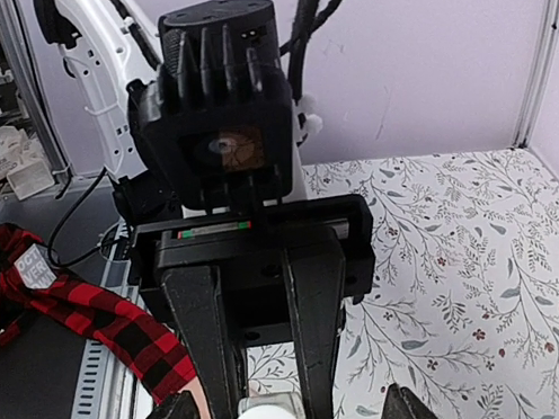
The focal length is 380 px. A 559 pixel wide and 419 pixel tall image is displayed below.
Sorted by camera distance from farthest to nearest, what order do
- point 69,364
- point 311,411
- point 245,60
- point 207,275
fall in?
point 69,364, point 207,275, point 311,411, point 245,60

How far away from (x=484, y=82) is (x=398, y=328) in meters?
0.548

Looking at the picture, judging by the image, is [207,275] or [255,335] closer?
[207,275]

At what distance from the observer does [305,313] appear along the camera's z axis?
123 mm

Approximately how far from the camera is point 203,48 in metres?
0.080

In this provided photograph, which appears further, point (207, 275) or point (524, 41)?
point (524, 41)

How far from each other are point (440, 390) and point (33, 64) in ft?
2.697

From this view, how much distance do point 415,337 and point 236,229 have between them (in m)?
0.376

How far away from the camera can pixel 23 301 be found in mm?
474

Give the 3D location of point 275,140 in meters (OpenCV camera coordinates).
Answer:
(-0.001, -0.017, 0.092)

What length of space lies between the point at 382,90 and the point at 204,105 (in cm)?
68.4

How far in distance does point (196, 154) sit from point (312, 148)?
0.692 metres

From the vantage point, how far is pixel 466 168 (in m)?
0.681

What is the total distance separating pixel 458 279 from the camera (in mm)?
495

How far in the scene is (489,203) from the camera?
1.982 feet

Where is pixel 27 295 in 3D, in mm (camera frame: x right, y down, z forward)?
(-368, 125, 469)

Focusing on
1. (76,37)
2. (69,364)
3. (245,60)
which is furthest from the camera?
(69,364)

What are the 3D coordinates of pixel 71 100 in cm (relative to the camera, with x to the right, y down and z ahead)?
(-40.0, -21.0, 64.8)

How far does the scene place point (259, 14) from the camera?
0.165 m

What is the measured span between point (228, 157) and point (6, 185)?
0.940 m

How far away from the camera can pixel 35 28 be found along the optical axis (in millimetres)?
541

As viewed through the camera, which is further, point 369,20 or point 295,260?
point 369,20

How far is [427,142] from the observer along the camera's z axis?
780 mm
